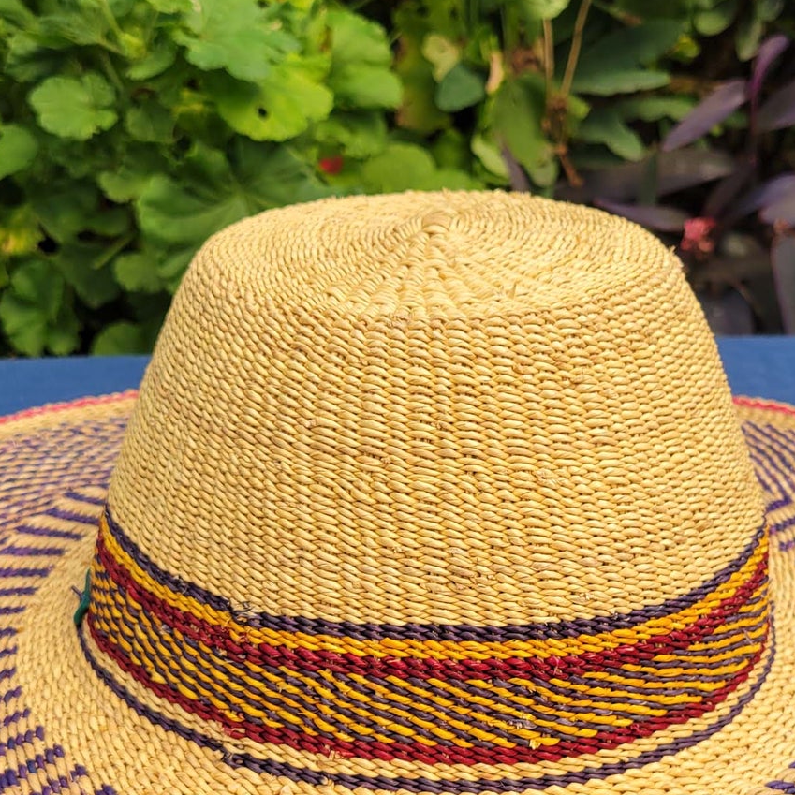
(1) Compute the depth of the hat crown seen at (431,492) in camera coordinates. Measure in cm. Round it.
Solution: About 57 cm
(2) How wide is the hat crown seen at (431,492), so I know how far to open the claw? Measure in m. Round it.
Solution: About 0.18 m
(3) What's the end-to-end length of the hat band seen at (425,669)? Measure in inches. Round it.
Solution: About 7 in
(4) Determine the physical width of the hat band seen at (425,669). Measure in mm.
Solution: About 38 mm
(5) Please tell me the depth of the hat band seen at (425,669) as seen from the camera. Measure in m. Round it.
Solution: About 0.58 m
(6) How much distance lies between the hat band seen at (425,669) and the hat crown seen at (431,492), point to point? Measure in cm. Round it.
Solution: About 5 cm
